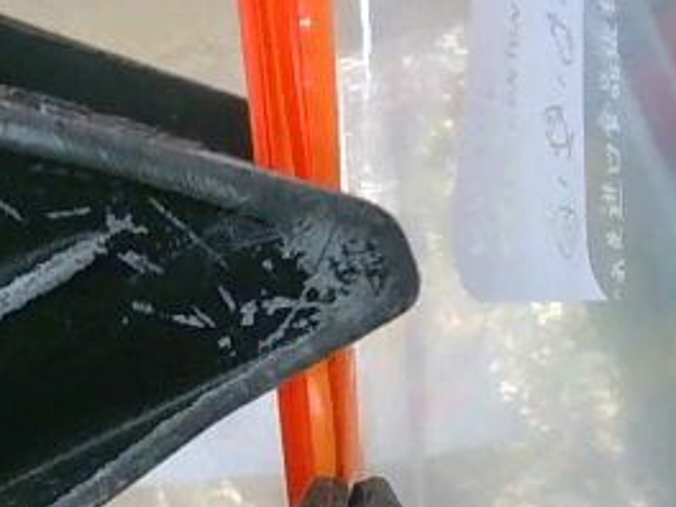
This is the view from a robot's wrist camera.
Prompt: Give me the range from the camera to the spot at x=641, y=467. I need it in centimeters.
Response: Approximately 32.4 centimeters.

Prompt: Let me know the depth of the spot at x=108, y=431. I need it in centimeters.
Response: Depth: 11.0 centimeters.

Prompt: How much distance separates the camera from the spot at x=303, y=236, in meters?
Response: The depth is 0.111 meters.

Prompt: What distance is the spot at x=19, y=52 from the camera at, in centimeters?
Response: Roughly 17.1 centimeters from the viewpoint.

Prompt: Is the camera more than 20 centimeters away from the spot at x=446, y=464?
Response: Yep.

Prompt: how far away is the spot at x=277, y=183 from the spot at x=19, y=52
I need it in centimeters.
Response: That's roughly 8.1 centimeters.

